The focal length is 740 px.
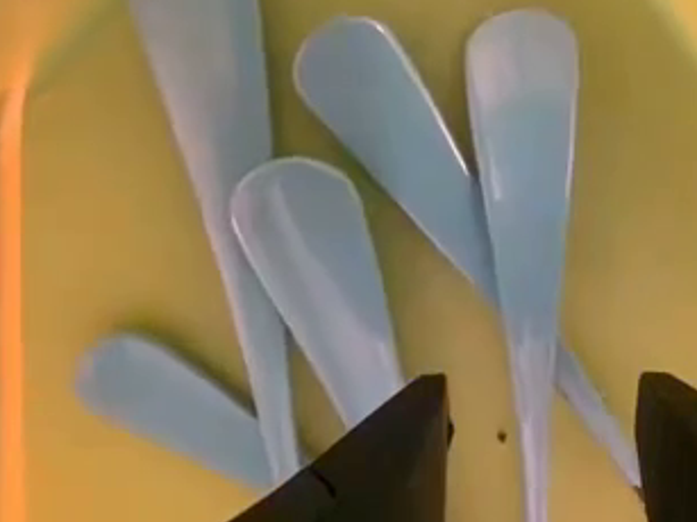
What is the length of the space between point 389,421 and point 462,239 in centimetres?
4.7

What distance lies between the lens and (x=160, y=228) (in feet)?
0.46

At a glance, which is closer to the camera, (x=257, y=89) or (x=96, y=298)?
(x=257, y=89)

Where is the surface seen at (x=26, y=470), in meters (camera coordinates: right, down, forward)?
(-0.065, 0.043, 0.161)

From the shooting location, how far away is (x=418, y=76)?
0.394ft

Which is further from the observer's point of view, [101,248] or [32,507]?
[32,507]

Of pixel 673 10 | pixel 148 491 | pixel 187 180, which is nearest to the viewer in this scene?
pixel 673 10

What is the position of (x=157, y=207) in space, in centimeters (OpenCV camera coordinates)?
(-3.3, -0.9, 13.8)

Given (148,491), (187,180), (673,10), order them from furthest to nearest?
(148,491) > (187,180) > (673,10)

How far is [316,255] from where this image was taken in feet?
0.42

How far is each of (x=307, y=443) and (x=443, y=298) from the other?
0.04 metres

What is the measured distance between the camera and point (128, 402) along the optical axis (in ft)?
0.49

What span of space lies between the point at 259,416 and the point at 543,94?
3.09 inches

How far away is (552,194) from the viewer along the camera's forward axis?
0.12 metres

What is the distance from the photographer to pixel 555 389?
0.13 metres

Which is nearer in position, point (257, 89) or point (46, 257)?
point (257, 89)

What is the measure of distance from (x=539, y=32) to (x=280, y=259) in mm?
57

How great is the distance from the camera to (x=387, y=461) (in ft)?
0.25

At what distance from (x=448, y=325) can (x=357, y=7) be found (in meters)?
0.06

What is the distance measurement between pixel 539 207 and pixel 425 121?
0.078ft

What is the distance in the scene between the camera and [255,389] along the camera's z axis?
0.462ft

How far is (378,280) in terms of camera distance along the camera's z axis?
130 mm

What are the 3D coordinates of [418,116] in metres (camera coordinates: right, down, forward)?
(0.012, -0.023, 0.119)
